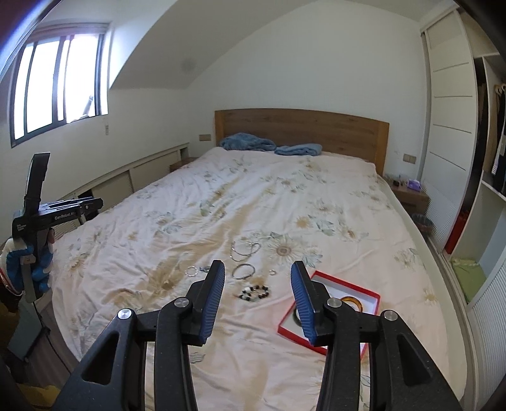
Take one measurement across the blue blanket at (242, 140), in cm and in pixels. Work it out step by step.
Real size ≈ 49.7 cm
Opposite edges: (220, 140), (273, 142)
Size in the image = √((273 − 220)² + (142 − 140)²) = 53 px
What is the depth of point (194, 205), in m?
0.912
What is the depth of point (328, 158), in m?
1.496
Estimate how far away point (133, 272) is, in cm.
51.5
